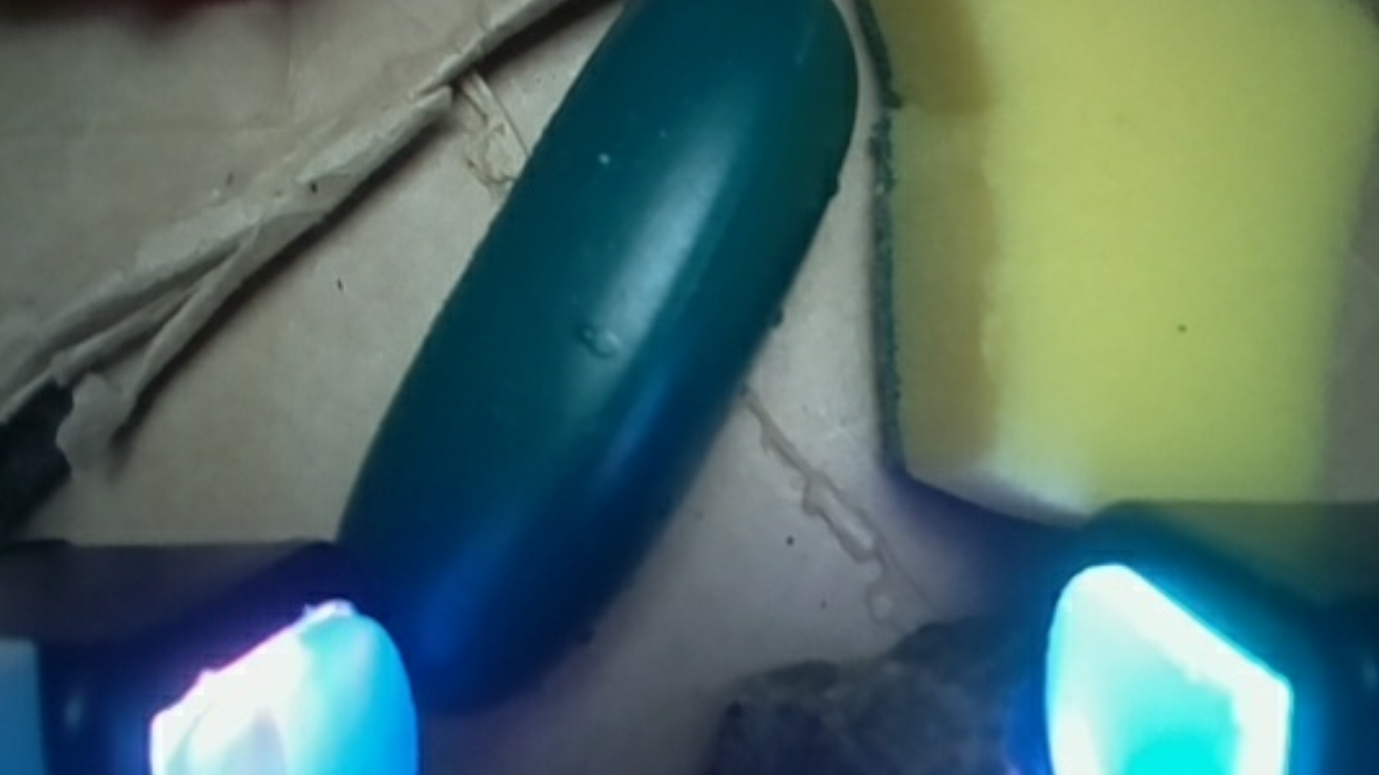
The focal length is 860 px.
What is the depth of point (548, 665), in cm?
7.1
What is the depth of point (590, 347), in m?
0.066
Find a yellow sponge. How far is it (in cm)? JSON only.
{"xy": [1137, 99], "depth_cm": 6.3}
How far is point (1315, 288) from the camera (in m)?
0.062
